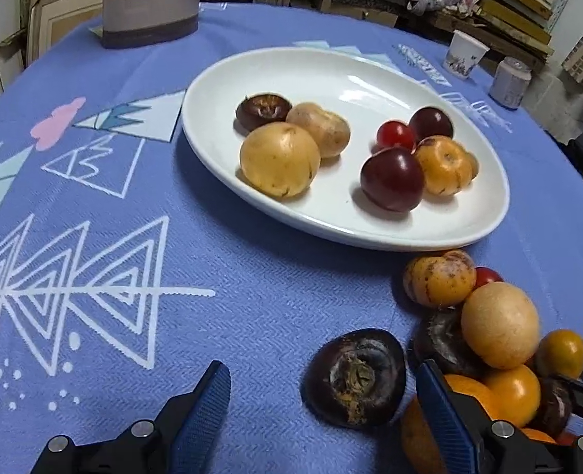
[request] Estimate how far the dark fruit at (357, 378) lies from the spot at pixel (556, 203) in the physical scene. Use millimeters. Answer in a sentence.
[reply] From the spot at pixel (556, 203) to the dark fruit at (357, 378) it is 359 millimeters.
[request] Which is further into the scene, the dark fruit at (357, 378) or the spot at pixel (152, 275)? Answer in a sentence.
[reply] From the camera's viewpoint, the farther of the dark fruit at (357, 378) and the spot at pixel (152, 275) is the spot at pixel (152, 275).
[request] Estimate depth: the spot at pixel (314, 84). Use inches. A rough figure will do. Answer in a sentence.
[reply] The spot at pixel (314, 84) appears at a camera distance of 12 inches.
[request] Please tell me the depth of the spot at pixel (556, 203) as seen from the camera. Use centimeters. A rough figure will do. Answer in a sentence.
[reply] The spot at pixel (556, 203) has a depth from the camera of 29 centimeters.
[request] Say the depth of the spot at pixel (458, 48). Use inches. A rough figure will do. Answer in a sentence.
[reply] The spot at pixel (458, 48) appears at a camera distance of 18 inches.
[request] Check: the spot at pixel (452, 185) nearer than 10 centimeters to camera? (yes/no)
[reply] No
